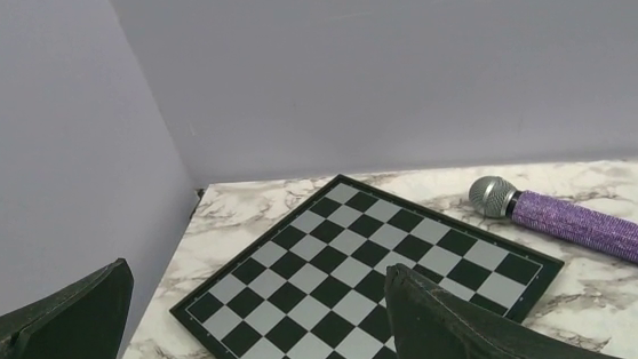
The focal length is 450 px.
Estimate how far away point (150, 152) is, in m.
0.68
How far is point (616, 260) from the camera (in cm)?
47.7
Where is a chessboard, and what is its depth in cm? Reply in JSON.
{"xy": [292, 316], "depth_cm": 49.7}
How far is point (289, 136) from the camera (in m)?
0.69
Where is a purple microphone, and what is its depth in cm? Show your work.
Location: (607, 233)
Opposite edges: (551, 234), (561, 200)
Size in pixels = sqrt((561 - 551)^2 + (234 - 200)^2) = 35 px
Physical size ≈ 4.0 cm
Distance from the camera = focal length * physical size / size in pixels = 450 * 4.0 / 35 = 51.4 cm
